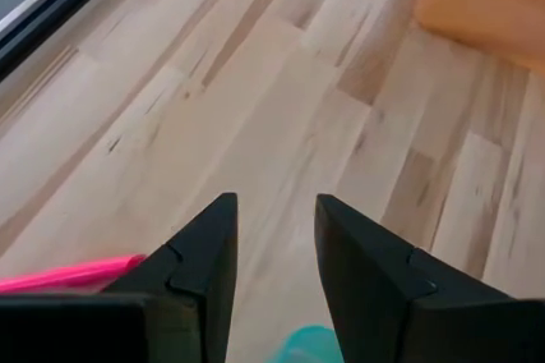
Along the approach vector, what's the offset from the TCP to the pink pen at (45, 281) in metres?
0.123 m
Determine the left-right offset of the pink pen at (45, 281) from the fingertips. (in metres)
left: 0.141 m
